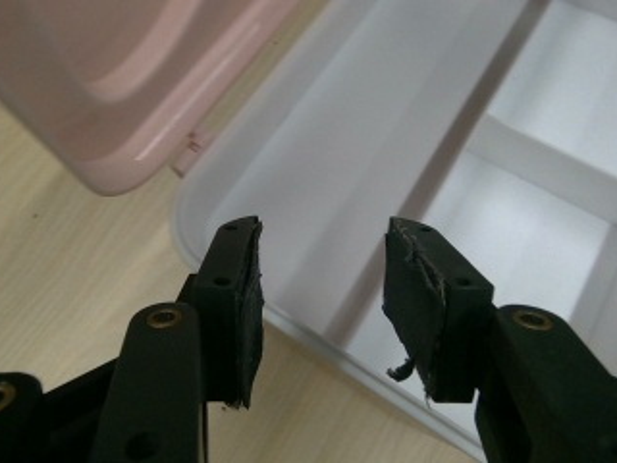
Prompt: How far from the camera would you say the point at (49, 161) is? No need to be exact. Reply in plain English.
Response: 12 inches or so.

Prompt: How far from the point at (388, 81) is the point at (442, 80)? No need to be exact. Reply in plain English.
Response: Approximately 1 inch.

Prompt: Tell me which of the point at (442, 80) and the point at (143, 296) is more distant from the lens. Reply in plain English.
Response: It would be the point at (143, 296).

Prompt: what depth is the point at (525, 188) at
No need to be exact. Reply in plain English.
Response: It's roughly 7 inches from the lens.

